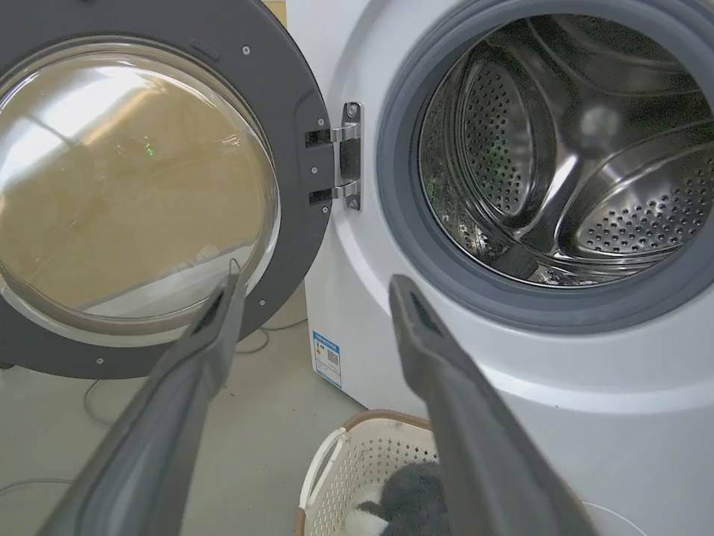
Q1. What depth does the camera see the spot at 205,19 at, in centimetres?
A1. The camera is 31.6 centimetres from the spot at 205,19.

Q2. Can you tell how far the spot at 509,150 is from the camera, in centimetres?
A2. It's 72.5 centimetres away.

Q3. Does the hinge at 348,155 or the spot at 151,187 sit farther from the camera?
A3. The hinge at 348,155 is further.

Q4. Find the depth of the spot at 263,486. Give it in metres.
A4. Approximately 0.568 metres.

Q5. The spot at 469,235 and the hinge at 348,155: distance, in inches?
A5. My estimate is 14.3 inches.

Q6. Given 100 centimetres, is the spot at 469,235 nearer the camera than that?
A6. Yes.

